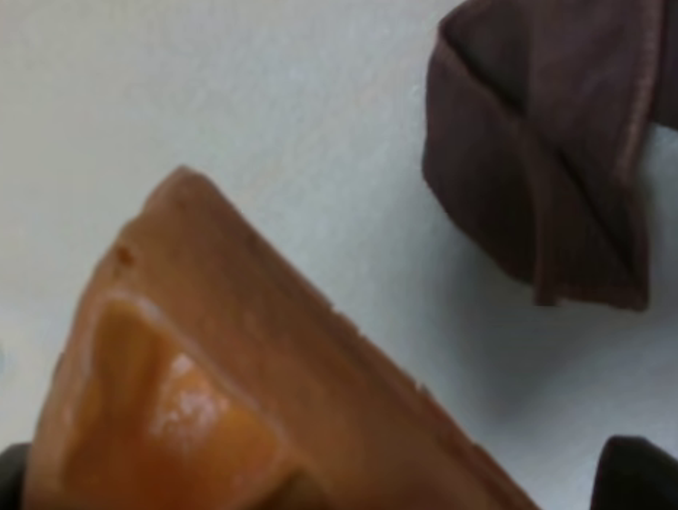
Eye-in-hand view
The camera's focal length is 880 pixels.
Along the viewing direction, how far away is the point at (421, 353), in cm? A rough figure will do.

Roughly 28 cm.

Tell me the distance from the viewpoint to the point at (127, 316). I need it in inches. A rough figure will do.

Roughly 3 in.

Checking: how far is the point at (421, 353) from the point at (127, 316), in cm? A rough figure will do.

Roughly 20 cm.

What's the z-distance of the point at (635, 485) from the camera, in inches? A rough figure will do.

Roughly 4 in.

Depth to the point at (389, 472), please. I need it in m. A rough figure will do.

Roughly 0.08 m.

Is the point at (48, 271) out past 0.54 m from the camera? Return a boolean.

False

